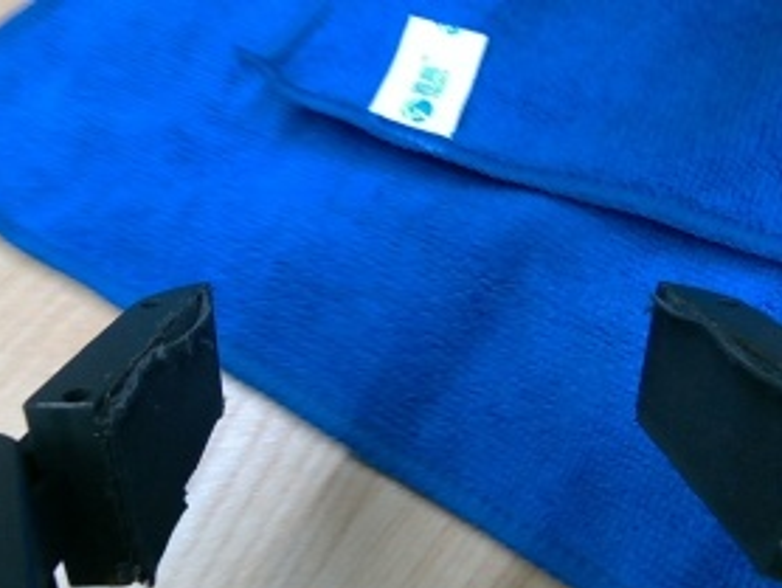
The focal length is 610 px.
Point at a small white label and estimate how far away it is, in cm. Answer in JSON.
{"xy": [428, 77], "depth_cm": 15.8}
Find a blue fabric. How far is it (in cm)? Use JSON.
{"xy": [727, 147], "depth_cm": 13.9}
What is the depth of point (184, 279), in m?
0.147
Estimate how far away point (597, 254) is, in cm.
13.6
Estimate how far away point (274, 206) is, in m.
0.152
